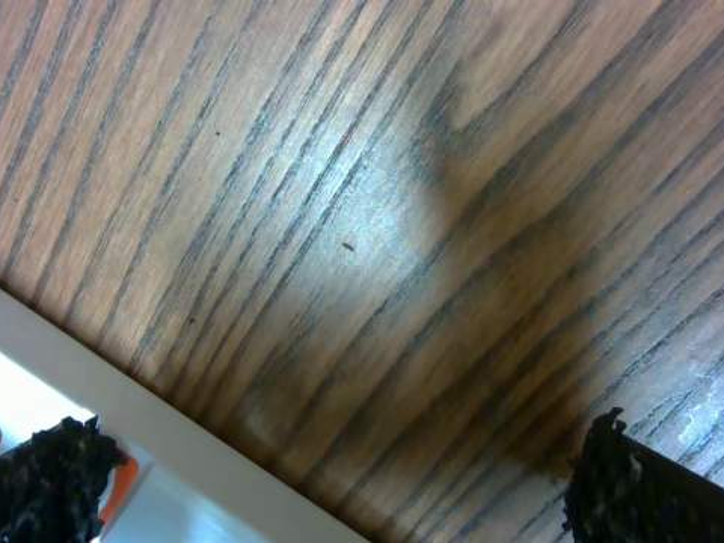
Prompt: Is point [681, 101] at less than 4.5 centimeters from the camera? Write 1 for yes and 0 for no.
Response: 0

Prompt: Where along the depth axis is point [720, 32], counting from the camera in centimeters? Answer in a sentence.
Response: I'd say 8.6 centimeters.

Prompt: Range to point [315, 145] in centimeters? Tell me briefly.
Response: Roughly 10.1 centimeters.

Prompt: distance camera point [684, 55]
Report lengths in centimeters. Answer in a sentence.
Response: The camera is 8.7 centimeters from point [684, 55].

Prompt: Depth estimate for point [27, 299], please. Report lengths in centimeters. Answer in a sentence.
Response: It's roughly 12.0 centimeters from the lens.

